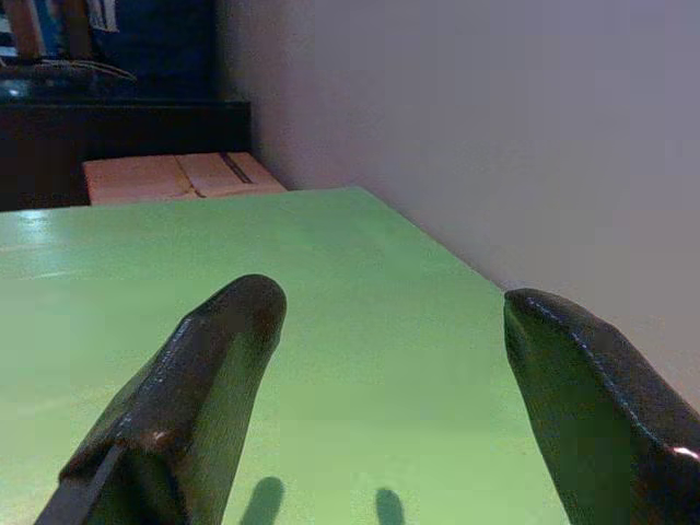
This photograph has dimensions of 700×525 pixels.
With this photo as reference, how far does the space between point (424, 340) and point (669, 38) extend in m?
0.264

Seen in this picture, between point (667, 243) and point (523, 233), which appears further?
point (523, 233)

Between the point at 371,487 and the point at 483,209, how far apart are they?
0.300 meters

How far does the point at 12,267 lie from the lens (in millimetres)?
344

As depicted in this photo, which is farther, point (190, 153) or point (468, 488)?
point (190, 153)

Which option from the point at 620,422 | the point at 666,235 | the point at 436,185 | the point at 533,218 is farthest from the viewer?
the point at 436,185

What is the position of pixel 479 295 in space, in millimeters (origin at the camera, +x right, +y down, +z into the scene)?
(118, 30, 416)

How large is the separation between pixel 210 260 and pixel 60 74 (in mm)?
724

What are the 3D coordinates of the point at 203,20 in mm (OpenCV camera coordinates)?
(-339, -550, 995)

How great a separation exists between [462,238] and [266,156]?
0.559m

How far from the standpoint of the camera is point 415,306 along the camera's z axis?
15.16 inches

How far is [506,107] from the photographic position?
40.4 centimetres

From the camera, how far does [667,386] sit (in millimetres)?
63

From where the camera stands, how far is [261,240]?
0.444 m

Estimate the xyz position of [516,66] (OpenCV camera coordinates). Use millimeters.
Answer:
(143, -174, 389)

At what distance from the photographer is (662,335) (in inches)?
12.62

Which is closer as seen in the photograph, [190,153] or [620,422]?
[620,422]

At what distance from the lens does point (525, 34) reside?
0.377 meters

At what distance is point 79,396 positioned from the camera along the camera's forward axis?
0.253 m

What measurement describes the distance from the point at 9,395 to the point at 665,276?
423 mm

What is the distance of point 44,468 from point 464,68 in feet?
1.483

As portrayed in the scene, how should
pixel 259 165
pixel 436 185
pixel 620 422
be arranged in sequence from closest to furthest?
pixel 620 422
pixel 436 185
pixel 259 165

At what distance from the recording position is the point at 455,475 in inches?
9.79
